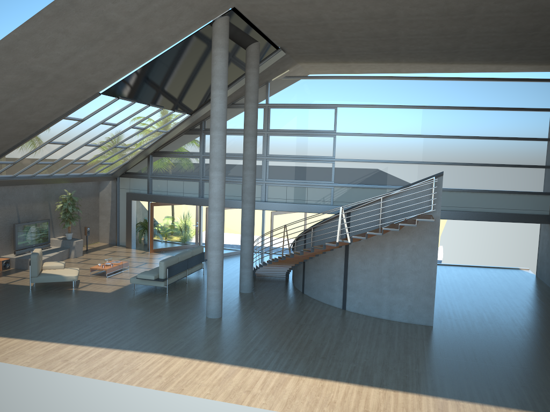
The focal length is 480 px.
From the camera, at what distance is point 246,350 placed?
9428 millimetres

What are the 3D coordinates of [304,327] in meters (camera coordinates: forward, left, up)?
(10.83, -0.67, -2.77)

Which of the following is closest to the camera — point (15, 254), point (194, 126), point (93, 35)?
point (93, 35)

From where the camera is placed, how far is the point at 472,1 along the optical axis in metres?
9.69

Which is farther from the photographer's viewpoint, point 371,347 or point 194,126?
point 194,126

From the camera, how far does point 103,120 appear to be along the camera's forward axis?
43.5 feet

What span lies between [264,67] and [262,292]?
6917mm

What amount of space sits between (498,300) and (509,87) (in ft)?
23.3

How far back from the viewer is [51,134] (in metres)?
12.6

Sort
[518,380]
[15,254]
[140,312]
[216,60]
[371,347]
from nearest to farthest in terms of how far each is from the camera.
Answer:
[518,380] < [371,347] < [216,60] < [140,312] < [15,254]

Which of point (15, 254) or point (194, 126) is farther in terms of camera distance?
point (194, 126)

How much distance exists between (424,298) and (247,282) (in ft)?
15.9

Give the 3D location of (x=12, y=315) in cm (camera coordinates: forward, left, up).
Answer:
(1095, 603, -252)

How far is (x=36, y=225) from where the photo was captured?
645 inches

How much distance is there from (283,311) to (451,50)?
8.90 m

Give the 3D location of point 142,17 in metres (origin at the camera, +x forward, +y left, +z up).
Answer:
(9.23, 2.58, 3.66)

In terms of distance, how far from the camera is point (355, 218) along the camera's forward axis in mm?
11868

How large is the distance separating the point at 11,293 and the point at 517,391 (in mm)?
12090

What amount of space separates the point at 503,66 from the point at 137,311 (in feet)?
45.1

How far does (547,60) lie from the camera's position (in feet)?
48.1

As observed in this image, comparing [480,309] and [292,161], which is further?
[292,161]

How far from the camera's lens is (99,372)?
324 inches

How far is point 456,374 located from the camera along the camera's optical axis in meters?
8.66
